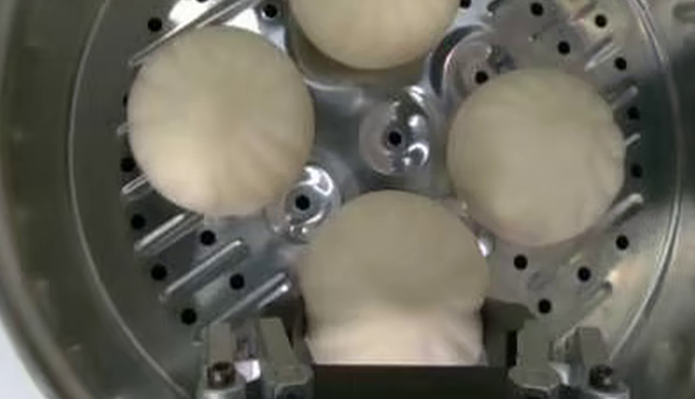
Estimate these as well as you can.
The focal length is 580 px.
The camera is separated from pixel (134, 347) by 251 millimeters.
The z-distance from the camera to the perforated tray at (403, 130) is 260 millimeters.
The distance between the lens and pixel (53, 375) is 188 millimeters.
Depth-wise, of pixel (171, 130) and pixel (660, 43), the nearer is pixel (171, 130).
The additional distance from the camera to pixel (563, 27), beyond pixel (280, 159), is 41 millimeters.
